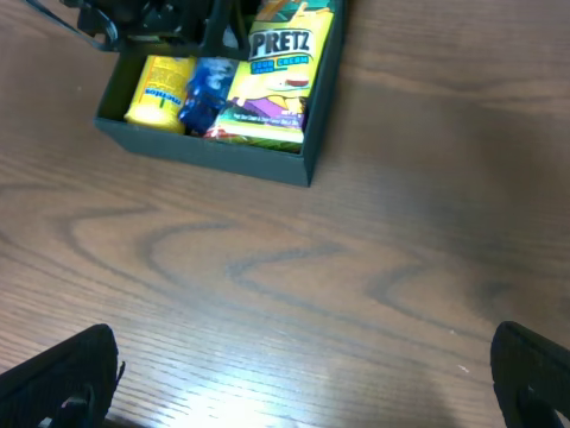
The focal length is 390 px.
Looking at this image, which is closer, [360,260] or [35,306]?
[360,260]

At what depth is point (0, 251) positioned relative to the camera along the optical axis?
0.41 meters

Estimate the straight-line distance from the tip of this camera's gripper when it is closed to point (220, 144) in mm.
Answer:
268

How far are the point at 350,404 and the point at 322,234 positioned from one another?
156mm

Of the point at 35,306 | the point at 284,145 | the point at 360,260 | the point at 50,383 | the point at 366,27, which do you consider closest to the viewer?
the point at 50,383

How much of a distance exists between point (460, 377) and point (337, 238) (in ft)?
0.54

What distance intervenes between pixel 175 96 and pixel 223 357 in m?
0.25

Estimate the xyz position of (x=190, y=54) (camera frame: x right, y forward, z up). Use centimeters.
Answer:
(-6.7, 27.8, 11.5)

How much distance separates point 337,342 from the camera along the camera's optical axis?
35.4 centimetres

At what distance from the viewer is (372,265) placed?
1.207ft

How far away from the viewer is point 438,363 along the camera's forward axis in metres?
0.34

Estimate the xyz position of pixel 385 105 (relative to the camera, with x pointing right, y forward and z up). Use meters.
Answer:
(0.108, 0.408, 0.117)

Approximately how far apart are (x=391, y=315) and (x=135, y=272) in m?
0.25

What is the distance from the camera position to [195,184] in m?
0.41

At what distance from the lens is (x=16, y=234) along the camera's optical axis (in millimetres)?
416

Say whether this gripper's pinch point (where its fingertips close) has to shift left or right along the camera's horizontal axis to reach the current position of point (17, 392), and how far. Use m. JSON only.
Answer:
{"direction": "left", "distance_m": 0.051}

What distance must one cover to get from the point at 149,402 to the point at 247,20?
38.8cm

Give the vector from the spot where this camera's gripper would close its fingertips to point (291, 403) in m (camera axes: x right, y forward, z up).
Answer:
(0.003, 0.250, -0.135)

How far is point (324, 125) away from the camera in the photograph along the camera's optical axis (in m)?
0.41

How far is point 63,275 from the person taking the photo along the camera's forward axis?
398mm

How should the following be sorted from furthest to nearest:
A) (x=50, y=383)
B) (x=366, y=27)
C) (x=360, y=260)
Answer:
(x=366, y=27), (x=360, y=260), (x=50, y=383)

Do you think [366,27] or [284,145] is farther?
[366,27]

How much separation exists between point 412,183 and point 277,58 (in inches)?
7.01

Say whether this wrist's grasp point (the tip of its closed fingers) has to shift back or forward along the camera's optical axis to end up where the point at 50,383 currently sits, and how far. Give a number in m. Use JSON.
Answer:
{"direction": "back", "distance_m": 0.018}

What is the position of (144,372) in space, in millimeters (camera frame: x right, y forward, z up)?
(-132, 366, -149)

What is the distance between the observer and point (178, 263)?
1.275ft

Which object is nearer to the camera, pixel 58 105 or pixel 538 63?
pixel 538 63
